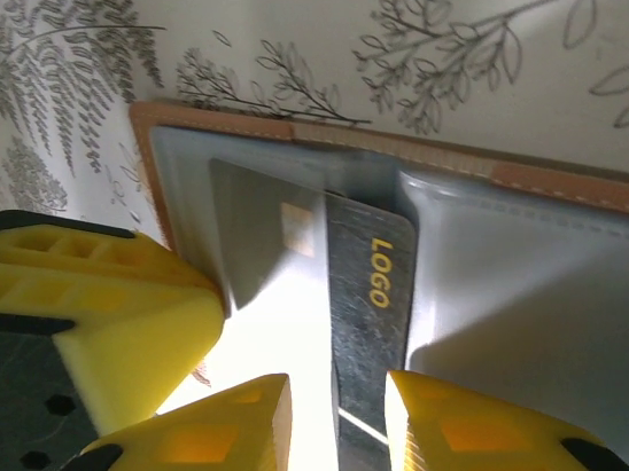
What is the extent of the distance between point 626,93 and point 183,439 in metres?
0.082

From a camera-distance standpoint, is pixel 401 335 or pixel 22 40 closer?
pixel 401 335

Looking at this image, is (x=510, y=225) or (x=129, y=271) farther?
(x=129, y=271)

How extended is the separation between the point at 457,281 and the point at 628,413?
3.6 cm

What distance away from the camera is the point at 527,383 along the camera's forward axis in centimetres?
8.5

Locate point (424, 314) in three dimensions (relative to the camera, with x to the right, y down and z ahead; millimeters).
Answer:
(23, 17, 94)

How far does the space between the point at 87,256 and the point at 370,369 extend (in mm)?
87

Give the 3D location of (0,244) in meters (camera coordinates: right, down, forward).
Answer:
(-0.082, 0.002, 0.120)

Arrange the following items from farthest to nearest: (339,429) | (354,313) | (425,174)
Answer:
(339,429) → (354,313) → (425,174)

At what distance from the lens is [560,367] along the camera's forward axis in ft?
0.259

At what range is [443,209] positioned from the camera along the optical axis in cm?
8.1

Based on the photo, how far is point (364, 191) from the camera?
92 mm

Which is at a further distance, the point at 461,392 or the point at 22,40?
the point at 22,40

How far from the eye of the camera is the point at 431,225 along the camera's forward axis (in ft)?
0.276

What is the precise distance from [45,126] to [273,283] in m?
0.131

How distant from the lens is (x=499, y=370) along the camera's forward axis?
0.287 feet

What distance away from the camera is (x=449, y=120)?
7.5cm

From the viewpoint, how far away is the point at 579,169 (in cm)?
6.6

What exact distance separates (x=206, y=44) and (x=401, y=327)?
80 millimetres

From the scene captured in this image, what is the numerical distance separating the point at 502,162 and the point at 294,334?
2.98 inches

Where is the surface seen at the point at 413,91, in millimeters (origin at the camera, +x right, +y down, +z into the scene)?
(17, -25, 77)

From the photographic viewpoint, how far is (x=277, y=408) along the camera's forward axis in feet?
0.249

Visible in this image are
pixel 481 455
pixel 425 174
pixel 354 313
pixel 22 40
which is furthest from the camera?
pixel 22 40
